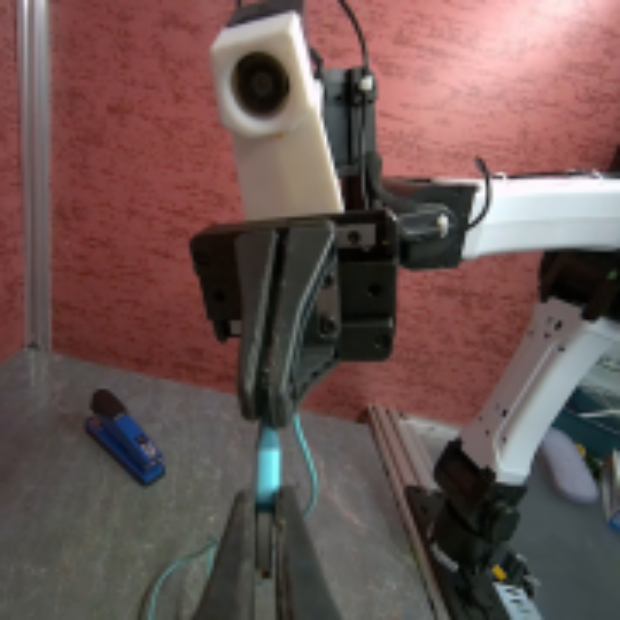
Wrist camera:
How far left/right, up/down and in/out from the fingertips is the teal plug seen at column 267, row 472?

right by 1 mm, up by 8 mm, forward by 4 mm

